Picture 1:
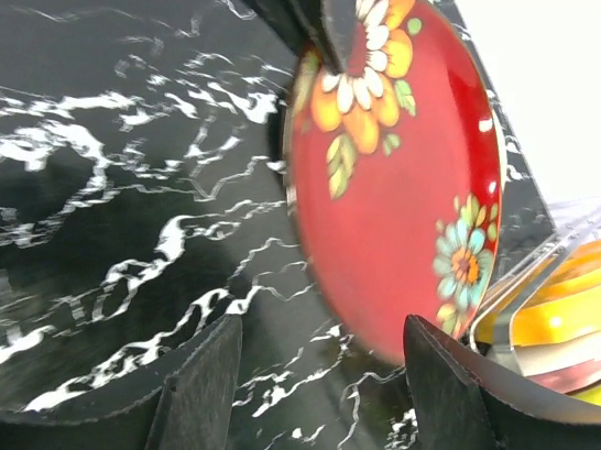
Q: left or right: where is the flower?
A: Right.
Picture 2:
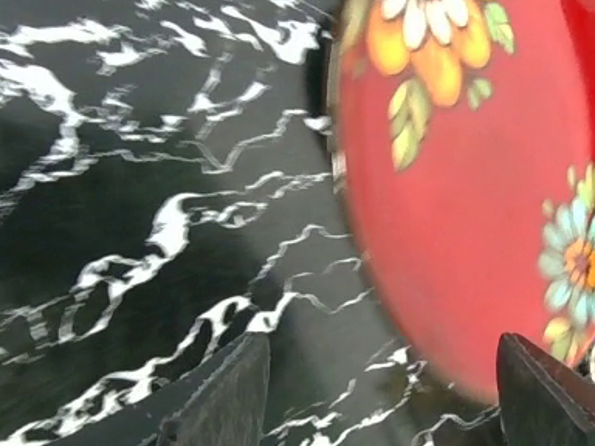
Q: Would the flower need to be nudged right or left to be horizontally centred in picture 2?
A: Left.
